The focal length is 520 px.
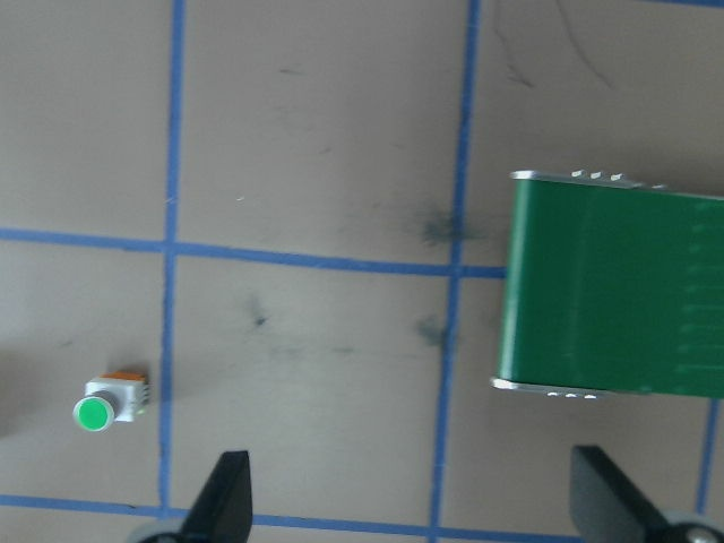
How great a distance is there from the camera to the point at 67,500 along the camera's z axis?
463 millimetres

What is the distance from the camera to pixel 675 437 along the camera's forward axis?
46.7cm

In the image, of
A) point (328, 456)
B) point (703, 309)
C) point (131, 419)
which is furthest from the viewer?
point (328, 456)

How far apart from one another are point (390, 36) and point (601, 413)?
1.222ft

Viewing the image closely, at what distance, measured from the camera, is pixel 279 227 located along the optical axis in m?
0.44

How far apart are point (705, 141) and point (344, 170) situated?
30.8cm

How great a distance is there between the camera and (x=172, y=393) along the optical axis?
0.46 meters

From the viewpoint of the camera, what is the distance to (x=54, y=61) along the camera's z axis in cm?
42.7

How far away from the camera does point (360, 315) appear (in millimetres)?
452

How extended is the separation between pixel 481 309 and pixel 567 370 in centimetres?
9.3

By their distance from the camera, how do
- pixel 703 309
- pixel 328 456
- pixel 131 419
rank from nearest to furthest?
1. pixel 703 309
2. pixel 131 419
3. pixel 328 456

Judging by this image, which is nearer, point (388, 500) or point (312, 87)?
point (312, 87)

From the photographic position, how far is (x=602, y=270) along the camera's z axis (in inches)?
15.03

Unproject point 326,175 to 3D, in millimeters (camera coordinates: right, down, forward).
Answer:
(-35, -78, 440)

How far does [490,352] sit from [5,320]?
420 millimetres

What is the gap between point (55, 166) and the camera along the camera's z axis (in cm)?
43.6

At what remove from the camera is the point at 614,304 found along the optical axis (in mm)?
383

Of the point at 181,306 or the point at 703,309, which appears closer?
the point at 703,309

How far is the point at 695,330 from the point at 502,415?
0.550 ft

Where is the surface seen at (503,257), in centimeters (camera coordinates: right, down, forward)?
(11.6, -0.9, 44.9)

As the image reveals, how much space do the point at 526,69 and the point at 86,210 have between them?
1.270 ft

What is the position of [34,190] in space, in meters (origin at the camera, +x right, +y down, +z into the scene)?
(-0.280, -0.065, 0.437)

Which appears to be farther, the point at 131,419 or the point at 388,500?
the point at 388,500
